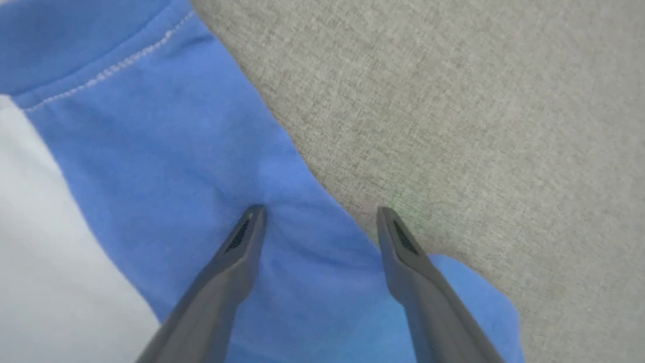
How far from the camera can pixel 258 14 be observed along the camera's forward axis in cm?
8.8

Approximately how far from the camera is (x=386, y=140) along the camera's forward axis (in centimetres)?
10.3

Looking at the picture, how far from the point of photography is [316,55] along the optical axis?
9.3 cm

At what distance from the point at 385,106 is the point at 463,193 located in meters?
0.05

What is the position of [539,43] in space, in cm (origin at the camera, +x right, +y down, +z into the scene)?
(9.3, -5.9, 12.0)

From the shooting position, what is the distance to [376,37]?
0.320ft

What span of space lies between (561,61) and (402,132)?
0.09m

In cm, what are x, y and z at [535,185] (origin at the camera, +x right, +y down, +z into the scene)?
(9.4, 0.2, 12.5)

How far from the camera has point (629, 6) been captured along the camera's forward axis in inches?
5.42

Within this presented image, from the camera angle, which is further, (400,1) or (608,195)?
(608,195)

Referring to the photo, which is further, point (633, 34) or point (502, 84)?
point (633, 34)

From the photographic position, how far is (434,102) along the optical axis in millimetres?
106

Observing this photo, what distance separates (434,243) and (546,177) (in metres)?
0.06

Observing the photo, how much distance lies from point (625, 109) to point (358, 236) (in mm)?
159

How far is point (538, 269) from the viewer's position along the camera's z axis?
0.429ft

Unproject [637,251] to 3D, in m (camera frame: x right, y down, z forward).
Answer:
(0.178, 0.040, 0.156)

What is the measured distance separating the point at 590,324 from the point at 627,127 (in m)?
0.10

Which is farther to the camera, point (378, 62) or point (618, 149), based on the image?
point (618, 149)

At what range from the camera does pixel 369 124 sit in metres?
0.10

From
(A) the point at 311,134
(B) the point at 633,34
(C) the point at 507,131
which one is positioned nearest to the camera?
(A) the point at 311,134

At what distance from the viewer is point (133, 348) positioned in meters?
0.09

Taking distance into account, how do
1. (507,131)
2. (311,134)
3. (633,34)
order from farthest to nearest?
(633,34) → (507,131) → (311,134)

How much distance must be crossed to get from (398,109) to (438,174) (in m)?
0.03
